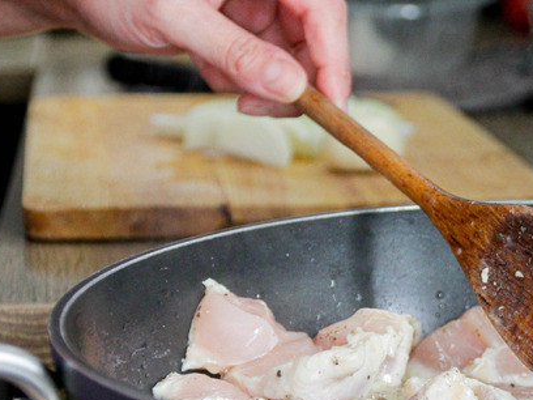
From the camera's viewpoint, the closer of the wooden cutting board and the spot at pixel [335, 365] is the spot at pixel [335, 365].
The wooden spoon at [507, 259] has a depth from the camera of 73.4 centimetres.
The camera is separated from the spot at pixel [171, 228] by 94.7 centimetres.
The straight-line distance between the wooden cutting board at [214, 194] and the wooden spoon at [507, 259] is 30.0 centimetres.
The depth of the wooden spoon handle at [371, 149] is 77.3 centimetres.
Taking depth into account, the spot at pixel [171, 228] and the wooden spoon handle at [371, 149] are 21.5 centimetres apart.
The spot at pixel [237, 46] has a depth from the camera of 80.0 centimetres.
